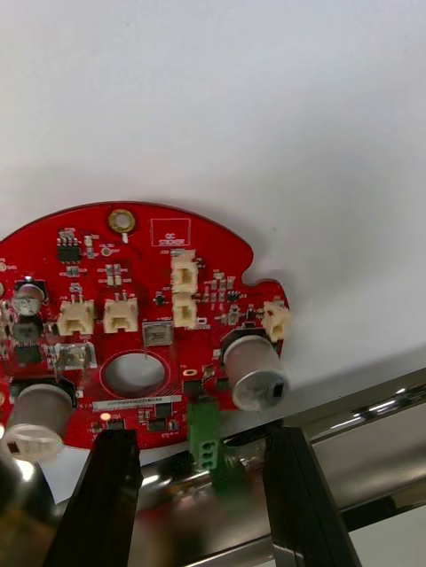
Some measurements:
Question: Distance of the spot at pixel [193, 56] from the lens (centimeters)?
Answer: 8.7

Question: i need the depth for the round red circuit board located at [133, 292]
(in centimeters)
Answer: 9.2

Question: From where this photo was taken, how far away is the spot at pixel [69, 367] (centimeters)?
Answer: 9.9

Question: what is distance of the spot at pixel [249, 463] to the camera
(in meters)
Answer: 0.121

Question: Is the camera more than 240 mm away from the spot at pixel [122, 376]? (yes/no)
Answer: No

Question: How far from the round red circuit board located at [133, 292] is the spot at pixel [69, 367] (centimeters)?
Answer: 3.1

